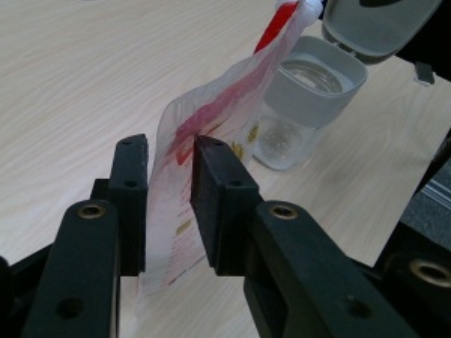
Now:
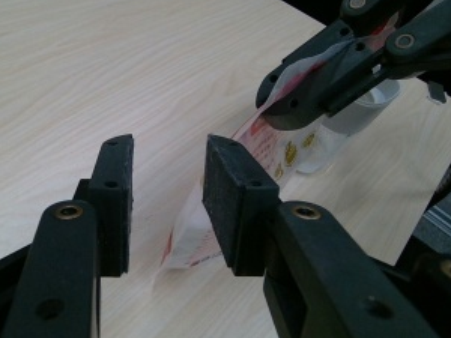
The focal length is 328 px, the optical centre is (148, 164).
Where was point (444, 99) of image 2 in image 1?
[432, 80]
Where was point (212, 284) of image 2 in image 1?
[178, 294]
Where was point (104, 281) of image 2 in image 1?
hidden
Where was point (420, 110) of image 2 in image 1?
[406, 93]
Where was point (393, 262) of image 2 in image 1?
[373, 258]
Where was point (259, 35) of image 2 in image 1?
[234, 28]
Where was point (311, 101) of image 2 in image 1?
moved
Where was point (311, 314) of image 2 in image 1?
on the gripper
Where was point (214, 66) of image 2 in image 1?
[186, 65]
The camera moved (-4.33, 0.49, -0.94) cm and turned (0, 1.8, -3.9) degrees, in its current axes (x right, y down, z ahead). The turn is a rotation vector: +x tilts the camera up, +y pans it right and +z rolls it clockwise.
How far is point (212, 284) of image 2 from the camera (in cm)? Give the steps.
In image 1: (178, 294)
Lens distortion: small
Without the rotation = (178, 294) rotated by (0, -1.8, 3.9) degrees = (159, 295)
Shift in x = 159 − 212 = -53 px
Pixels from centre = 159 − 148 = 11 px
Depth = (focal length × move right − pixels from centre × move ahead) / shift = (328 × (-4.33) − 11 × (-0.94)) / (-53) = (-1420.24 − (-10.34)) / (-53) = -1409.9 / (-53) = 26.6 cm
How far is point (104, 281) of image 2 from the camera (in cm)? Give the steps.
In image 1: hidden, so can't triangulate
Estimated depth ≈ 25.1 cm
